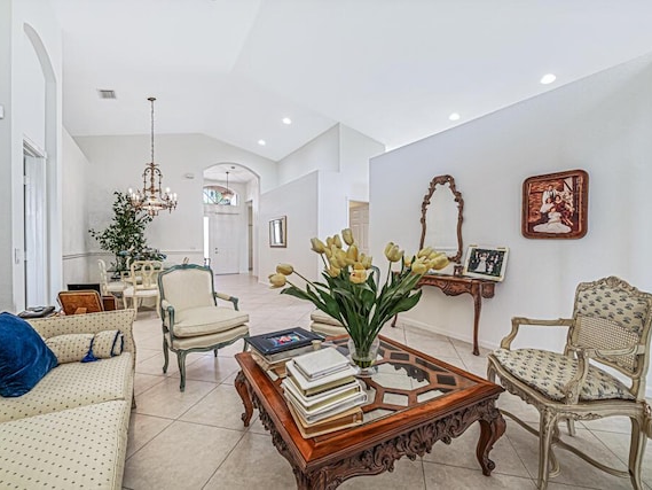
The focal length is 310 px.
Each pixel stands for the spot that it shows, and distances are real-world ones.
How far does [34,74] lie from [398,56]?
4.07 m

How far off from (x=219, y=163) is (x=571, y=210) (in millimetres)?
7452

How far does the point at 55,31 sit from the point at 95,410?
4.34 metres

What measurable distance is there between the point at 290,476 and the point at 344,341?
83 cm

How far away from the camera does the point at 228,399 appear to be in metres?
2.31

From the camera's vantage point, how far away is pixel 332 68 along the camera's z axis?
182 inches

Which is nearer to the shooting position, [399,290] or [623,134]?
[399,290]

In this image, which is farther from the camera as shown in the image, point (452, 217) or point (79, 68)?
point (79, 68)

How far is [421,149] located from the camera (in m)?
4.26

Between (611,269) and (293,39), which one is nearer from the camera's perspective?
(611,269)

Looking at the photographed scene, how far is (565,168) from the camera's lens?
9.38 ft

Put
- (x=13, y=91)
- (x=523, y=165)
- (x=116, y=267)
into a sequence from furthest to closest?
(x=116, y=267), (x=523, y=165), (x=13, y=91)

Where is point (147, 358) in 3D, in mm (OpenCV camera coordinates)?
(-1791, 1135, 3081)

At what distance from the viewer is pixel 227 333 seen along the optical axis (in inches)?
106

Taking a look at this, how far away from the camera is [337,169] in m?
6.44

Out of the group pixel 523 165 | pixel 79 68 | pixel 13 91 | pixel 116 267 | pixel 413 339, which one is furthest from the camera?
pixel 116 267

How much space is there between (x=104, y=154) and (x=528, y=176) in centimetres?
812

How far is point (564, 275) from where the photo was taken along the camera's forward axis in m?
2.86

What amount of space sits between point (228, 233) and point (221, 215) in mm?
710

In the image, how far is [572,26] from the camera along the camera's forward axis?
325cm

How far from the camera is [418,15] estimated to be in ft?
11.2

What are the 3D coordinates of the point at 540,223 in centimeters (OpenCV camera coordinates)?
(200, -20, 298)

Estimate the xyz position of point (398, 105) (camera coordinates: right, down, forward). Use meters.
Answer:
(1.18, -2.31, 5.20)
